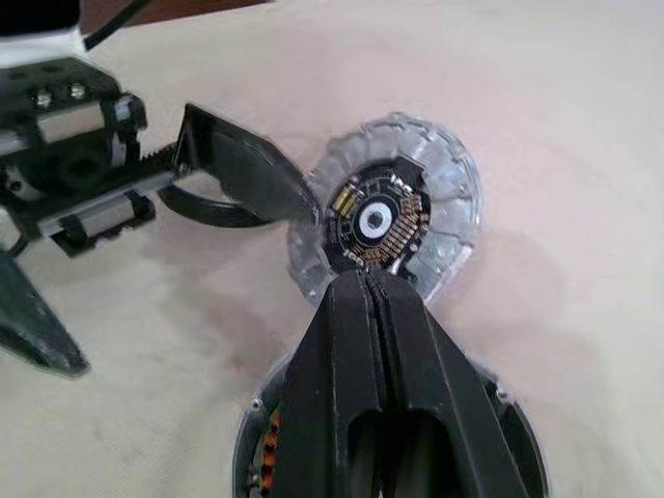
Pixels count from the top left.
The actual distance between pixel (238, 225) and pixel (110, 482) is close to 12.0 cm.
Pixel (596, 269) has a depth from the camera of 19.4 cm.
Comparing how far pixel (238, 225) and pixel (110, 482) are from the camera, the nearer is pixel (110, 482).
